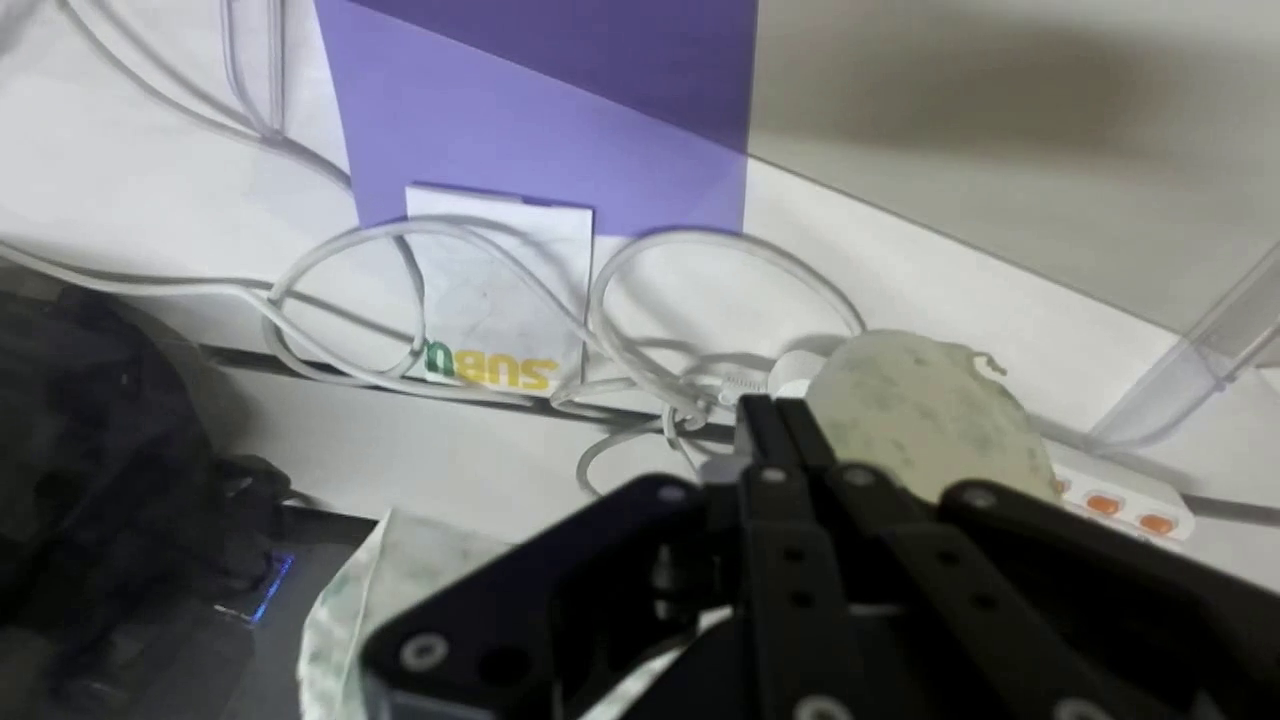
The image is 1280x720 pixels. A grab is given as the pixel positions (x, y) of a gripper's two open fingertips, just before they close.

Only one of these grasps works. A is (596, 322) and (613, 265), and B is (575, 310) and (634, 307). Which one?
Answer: B

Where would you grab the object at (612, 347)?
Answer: [[582, 288], [627, 295]]

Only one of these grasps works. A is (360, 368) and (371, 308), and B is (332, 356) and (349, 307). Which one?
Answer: B

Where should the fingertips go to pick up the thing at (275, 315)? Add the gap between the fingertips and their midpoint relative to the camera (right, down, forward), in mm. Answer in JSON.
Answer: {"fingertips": [[254, 319], [266, 260]], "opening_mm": 58, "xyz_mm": [-285, -55, 546]}

